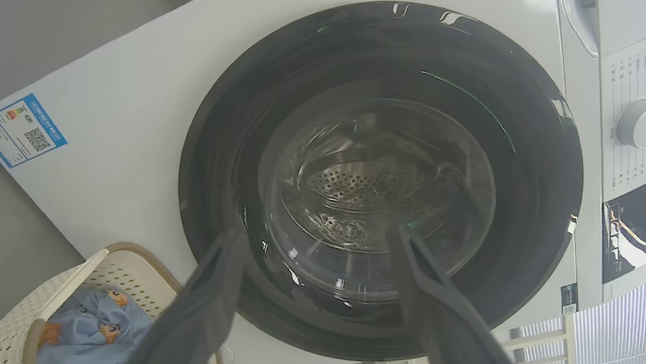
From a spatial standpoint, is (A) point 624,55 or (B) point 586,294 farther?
(B) point 586,294

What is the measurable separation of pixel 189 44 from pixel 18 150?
0.277 meters

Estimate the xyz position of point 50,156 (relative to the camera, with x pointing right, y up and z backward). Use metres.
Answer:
(-0.339, 0.031, -0.449)

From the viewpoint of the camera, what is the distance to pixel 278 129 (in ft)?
1.308

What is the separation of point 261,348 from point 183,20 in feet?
1.676

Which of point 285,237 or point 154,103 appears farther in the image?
point 285,237

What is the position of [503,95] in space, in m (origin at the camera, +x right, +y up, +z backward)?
(0.175, 0.084, -0.350)

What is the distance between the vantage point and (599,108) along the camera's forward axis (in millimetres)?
378

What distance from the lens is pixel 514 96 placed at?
348 millimetres

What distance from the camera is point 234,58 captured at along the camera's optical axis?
37.1 centimetres

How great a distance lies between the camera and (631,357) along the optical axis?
1778mm

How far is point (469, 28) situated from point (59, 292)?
1.553 feet

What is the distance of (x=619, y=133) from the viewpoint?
393mm

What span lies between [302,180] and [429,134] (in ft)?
0.553

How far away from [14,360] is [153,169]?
0.229 metres

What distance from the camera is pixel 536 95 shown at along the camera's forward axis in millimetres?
342

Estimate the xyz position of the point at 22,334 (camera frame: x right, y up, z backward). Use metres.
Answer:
(-0.292, -0.149, -0.351)

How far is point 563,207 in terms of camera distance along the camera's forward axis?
0.397m

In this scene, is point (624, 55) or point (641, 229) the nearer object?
point (624, 55)

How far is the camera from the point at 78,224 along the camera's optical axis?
0.501 metres

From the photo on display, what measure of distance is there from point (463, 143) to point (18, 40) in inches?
26.48
